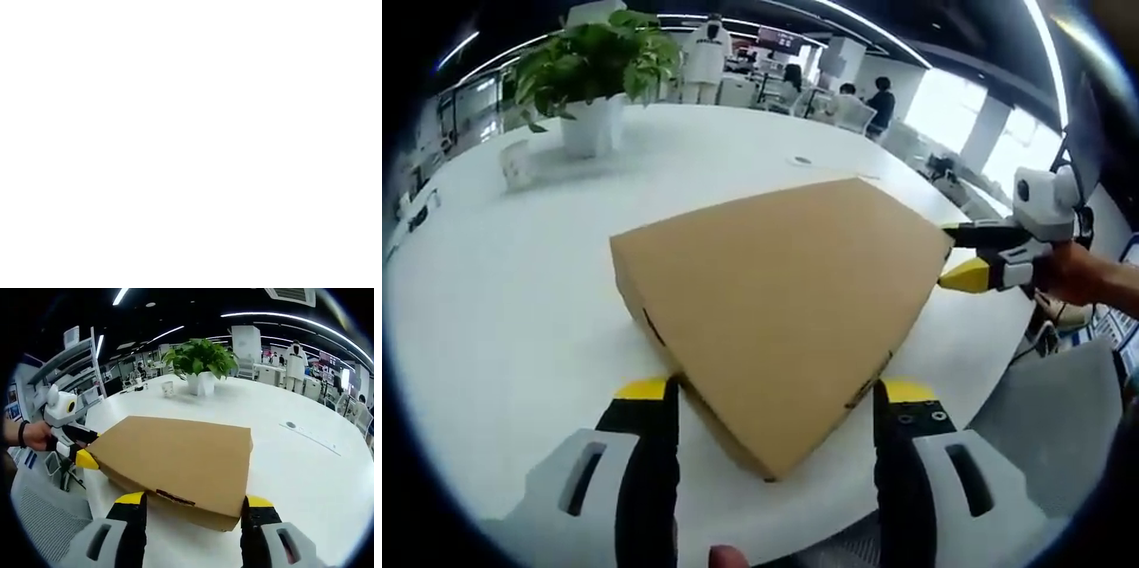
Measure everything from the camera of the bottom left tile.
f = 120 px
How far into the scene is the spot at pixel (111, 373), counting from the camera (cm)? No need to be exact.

427 centimetres

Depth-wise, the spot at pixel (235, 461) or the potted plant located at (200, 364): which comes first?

The spot at pixel (235, 461)

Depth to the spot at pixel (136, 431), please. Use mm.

194 millimetres

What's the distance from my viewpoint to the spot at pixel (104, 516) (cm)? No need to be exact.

17 centimetres

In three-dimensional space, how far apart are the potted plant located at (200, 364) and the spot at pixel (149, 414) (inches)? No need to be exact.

12 inches

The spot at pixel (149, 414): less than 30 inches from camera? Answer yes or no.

Yes

